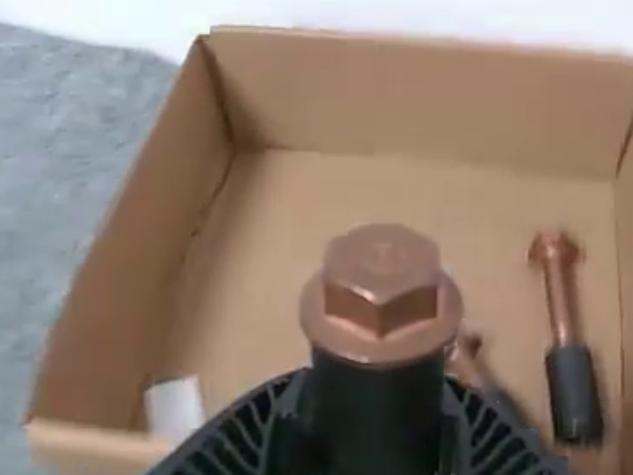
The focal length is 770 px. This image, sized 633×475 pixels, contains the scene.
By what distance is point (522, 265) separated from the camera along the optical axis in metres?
0.328

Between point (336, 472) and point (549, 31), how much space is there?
25.4cm

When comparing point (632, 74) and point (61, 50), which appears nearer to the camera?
point (632, 74)

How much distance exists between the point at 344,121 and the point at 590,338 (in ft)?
0.483

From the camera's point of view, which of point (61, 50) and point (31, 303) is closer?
point (31, 303)

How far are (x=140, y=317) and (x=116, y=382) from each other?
27 millimetres

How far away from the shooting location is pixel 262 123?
36.9 centimetres

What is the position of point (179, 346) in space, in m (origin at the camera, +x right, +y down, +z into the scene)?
(-0.054, 0.044, 0.319)

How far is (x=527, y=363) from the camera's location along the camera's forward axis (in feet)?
0.975

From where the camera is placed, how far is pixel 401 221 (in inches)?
13.77

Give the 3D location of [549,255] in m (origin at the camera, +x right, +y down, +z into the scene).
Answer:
(0.096, 0.007, 0.311)

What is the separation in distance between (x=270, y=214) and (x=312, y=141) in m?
0.042

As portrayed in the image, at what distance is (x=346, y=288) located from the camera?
0.100 metres

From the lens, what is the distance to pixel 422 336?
4.06 inches

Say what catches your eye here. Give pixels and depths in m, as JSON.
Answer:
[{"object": "box", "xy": [420, 92], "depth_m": 0.338}, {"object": "bolt", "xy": [381, 295], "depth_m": 0.099}, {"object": "sleeve", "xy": [377, 453], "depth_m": 0.115}]

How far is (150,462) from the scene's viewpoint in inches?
8.90

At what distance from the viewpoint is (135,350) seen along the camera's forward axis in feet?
0.971
